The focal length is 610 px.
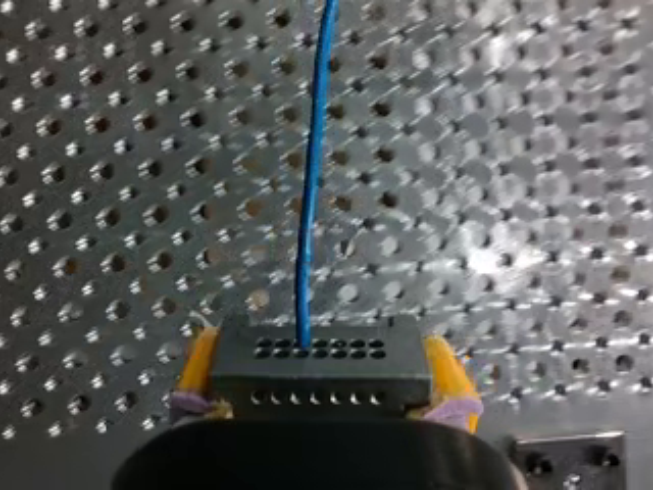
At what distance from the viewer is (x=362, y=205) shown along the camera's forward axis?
268 millimetres

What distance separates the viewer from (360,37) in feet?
0.871

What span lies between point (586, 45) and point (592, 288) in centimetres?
10.6

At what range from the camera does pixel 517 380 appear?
27.4 centimetres

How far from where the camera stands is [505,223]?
10.70 inches

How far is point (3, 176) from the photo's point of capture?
25.8cm

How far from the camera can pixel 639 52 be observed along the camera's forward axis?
0.274 metres

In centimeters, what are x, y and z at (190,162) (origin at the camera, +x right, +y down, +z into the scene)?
(-5.8, -3.5, 26.3)

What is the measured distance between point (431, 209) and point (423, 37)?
0.073 meters

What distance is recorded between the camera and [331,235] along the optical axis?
10.51 inches

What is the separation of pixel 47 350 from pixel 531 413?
21.3 cm

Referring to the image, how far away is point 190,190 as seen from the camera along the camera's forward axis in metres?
0.262

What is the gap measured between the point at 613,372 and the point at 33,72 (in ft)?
0.925

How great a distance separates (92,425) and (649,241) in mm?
257

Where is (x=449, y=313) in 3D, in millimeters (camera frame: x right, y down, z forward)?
(54, 30, 271)

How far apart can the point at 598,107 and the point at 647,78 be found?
0.082ft

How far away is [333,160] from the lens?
0.874 feet

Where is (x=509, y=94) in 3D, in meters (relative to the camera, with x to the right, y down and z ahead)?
(0.079, -0.065, 0.270)
